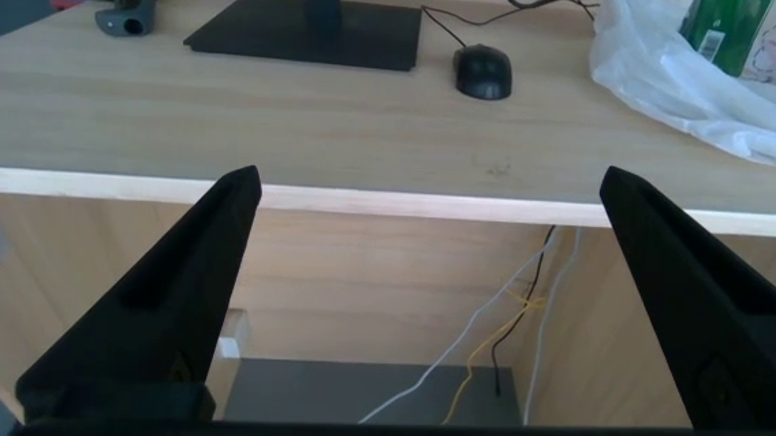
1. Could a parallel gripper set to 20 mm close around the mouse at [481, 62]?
no
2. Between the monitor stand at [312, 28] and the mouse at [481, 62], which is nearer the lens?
That would be the mouse.
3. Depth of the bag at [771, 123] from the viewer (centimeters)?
Maybe 31.5 cm.
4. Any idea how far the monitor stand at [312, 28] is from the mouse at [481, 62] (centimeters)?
~19.3 cm
